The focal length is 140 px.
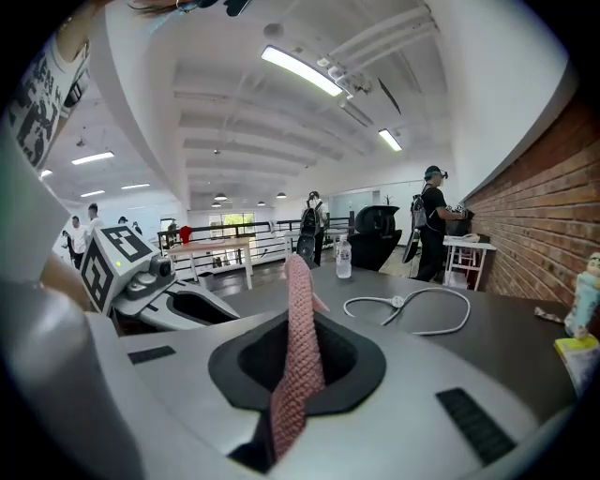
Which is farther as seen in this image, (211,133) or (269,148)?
(269,148)

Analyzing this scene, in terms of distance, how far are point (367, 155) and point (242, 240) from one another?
538.8 cm

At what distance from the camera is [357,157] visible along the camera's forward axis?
498.9cm

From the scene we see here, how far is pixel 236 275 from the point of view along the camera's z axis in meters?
2.758

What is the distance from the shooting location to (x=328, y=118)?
2838mm

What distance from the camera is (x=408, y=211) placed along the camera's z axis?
4.066m

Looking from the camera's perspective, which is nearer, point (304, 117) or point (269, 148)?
point (304, 117)

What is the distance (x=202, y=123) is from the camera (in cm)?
232.6

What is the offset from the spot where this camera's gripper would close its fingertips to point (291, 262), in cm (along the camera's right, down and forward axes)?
(-0.2, -3.3, 0.7)

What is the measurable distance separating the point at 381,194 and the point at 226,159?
5.749m

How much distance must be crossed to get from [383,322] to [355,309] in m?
0.098

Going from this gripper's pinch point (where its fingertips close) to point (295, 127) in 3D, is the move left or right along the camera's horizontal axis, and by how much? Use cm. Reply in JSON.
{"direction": "left", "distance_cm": 15.9}

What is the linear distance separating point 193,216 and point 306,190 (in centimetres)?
482.9

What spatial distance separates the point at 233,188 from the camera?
17.382 ft

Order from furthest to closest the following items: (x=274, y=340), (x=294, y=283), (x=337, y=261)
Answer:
(x=337, y=261), (x=294, y=283), (x=274, y=340)

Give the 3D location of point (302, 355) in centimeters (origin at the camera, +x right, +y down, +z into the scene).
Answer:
(0.0, 6.6, 6.6)

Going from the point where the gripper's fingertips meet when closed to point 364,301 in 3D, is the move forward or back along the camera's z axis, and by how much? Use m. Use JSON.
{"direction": "forward", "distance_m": 0.325}

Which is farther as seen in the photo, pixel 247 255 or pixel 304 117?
pixel 304 117

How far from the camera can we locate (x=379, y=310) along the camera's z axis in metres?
0.372

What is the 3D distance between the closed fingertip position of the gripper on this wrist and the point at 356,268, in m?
0.725

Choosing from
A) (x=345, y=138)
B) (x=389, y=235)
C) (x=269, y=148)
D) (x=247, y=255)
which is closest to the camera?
(x=389, y=235)

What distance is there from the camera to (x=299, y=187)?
5.960 meters

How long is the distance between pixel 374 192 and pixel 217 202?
6187mm

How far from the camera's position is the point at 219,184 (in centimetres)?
499.3

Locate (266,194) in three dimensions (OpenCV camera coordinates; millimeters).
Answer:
(-1487, -1849, 5764)

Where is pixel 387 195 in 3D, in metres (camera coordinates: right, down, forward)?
(3.143, -1.557, 4.590)

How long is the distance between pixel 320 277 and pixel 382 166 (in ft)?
18.017
